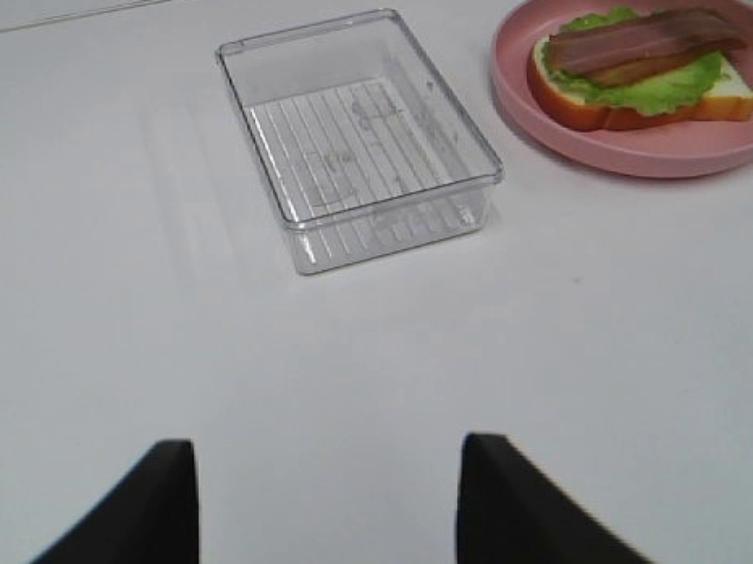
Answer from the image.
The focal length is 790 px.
[INFO] the bacon length estimate: 13.0 cm
